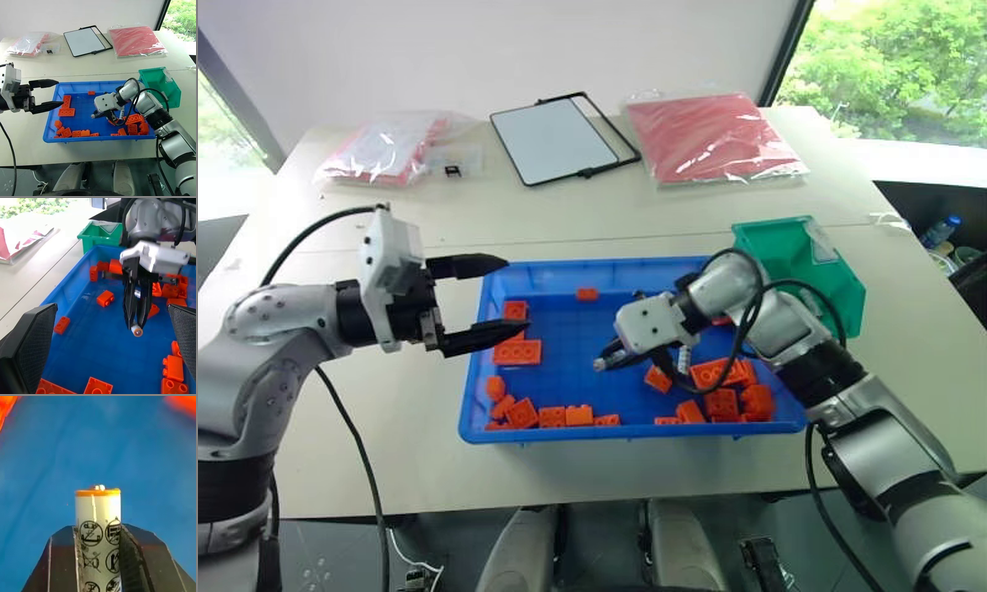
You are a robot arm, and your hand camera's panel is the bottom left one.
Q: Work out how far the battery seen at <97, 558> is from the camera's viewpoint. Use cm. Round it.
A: approx. 10 cm
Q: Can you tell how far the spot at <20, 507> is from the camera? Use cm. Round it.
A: approx. 13 cm
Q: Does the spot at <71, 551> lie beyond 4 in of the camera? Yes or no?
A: no
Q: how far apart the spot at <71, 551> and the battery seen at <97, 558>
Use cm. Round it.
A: approx. 2 cm
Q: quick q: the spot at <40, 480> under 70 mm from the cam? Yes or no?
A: no
